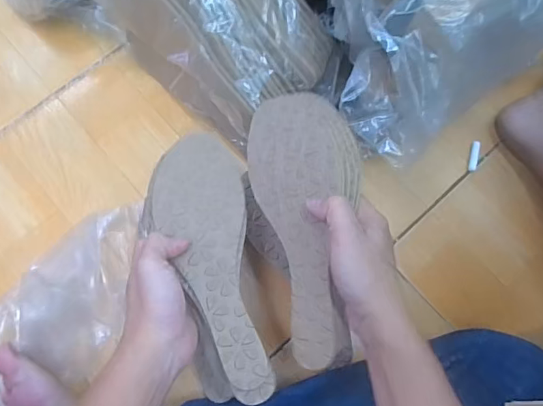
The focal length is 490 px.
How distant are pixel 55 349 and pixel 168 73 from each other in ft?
1.063

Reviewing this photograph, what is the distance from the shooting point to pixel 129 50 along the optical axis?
0.597 m

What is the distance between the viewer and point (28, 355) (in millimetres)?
478

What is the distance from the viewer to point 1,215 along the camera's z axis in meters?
0.545

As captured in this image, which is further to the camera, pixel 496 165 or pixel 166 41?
pixel 496 165

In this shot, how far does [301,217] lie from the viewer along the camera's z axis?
40.1 centimetres

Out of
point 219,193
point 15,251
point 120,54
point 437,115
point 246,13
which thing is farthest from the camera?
point 120,54

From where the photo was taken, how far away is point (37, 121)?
581 mm

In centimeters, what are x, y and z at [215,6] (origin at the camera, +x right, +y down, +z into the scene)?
(-5.5, -19.1, 47.3)

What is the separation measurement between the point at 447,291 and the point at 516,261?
0.286 ft

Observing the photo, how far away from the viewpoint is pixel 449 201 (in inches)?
22.68

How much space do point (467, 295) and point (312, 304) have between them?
0.814 feet

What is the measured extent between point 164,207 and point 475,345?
28.2 centimetres

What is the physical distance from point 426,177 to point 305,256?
0.839 ft

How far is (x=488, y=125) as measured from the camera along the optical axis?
611 mm

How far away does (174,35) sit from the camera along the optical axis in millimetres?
498

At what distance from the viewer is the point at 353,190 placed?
1.314 ft

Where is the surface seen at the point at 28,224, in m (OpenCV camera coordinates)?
(-0.272, 0.024, 0.546)

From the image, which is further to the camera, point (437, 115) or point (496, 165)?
point (496, 165)

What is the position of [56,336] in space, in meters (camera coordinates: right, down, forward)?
(-0.216, 0.134, 0.487)

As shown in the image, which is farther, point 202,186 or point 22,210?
point 22,210

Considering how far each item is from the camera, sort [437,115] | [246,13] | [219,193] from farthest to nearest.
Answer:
[246,13], [219,193], [437,115]

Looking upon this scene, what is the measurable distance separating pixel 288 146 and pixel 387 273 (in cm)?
13.7
